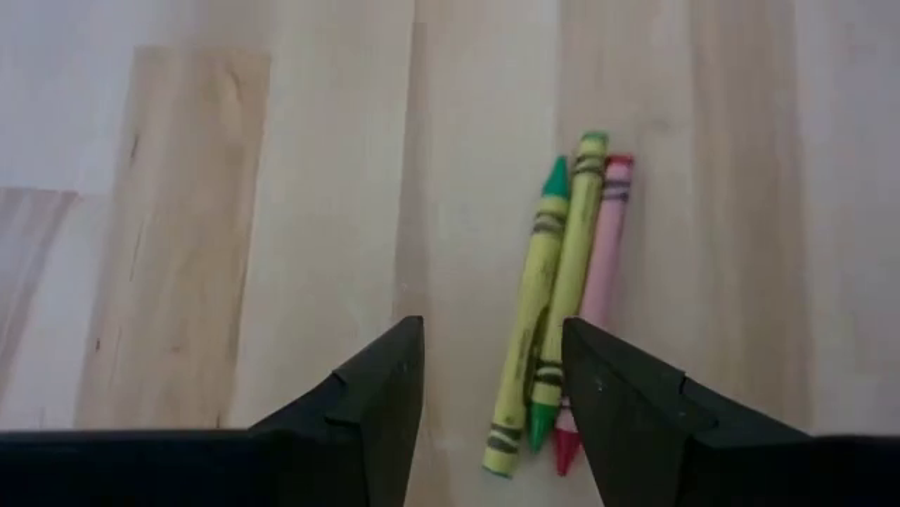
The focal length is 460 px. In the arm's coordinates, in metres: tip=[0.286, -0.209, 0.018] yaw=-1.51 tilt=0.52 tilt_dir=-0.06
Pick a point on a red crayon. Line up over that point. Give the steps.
Red crayon: at (620, 162)
Spot straight below the gripper: (484, 336)
Offset right in the picture ~ 0.040 m
Offset up in the picture ~ 0.050 m
Picture right, in the arm's axes = (cos(yaw), sin(yaw)) = (cos(-1.51), sin(-1.51)) = (0.061, -0.998)
Picture up, in the arm's axes = (-sin(yaw), cos(yaw)) = (0.998, 0.061)
Move = offset right * picture right + offset up * picture up = 0.040 * (0.061, -0.998) + 0.050 * (0.998, 0.061) = (0.052, -0.037) m
New position = tip + move = (0.286, -0.209) + (0.052, -0.037) = (0.338, -0.246) m
Length of the move = sqrt(0.052**2 + (-0.037)**2) = 0.064 m
Already lined up (within 0.02 m)? 0.064 >= 0.02, so no
